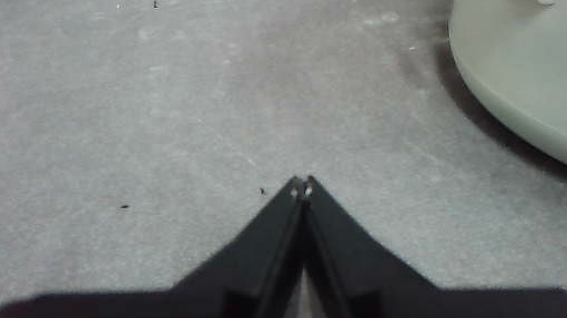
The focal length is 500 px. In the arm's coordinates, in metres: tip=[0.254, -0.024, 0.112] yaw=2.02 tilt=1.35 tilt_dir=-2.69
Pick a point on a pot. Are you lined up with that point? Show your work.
Pot: pixel (560, 69)
Where the gripper would land, going straight down: below the picture
Gap right in the picture ≈ 0.121 m
Gap up in the picture ≈ 0.106 m
Picture right, in the arm's axes = (cos(yaw), sin(yaw)) = (cos(2.02), sin(2.02)) = (-0.434, 0.901)
Picture up, in the arm's axes = (-sin(yaw), cos(yaw)) = (-0.901, -0.434)
Move = gap right × picture right + gap up × picture up = 0.121 × (-0.434, 0.901) + 0.106 × (-0.901, -0.434) = (-0.148, 0.063) m
Target = tip + move = (0.254, -0.024) + (-0.148, 0.063) = (0.106, 0.039) m
Length of the move = √((-0.148)² + 0.063²) = 0.161 m
Lined up (within 0.02 m)? 0.161 ≥ 0.02, so no
